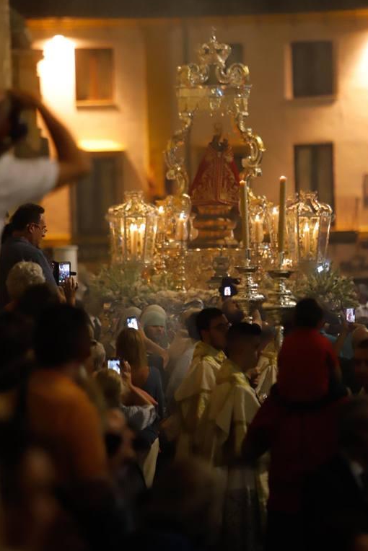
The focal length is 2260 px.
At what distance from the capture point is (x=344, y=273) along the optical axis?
47692 millimetres

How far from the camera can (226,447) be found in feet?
39.3

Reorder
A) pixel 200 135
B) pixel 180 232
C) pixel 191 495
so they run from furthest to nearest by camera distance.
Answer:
pixel 200 135
pixel 180 232
pixel 191 495

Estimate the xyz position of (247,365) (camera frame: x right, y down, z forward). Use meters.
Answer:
(0.34, 0.49, 12.27)

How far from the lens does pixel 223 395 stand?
1200 cm

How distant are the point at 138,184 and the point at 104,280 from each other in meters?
26.5

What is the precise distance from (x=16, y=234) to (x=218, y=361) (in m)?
1.52

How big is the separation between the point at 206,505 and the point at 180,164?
2274 centimetres

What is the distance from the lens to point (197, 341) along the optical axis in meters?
15.2

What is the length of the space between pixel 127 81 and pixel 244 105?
20.4 metres

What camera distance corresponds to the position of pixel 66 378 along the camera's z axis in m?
8.04

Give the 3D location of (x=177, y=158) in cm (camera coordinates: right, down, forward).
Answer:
(-8, -153, 2955)

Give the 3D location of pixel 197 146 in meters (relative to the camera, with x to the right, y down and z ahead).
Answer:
(0.29, -2.83, 49.39)

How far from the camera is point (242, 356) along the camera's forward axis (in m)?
12.2

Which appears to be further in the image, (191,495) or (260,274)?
(260,274)

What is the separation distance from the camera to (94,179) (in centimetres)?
5011

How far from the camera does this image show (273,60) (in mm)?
50195

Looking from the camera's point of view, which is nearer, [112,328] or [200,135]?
[112,328]

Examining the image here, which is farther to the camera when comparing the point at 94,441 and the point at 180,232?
the point at 180,232

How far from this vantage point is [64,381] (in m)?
7.99

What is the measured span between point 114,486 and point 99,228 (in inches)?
1673

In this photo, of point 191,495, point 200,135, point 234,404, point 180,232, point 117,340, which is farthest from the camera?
point 200,135

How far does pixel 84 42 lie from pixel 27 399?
140 ft
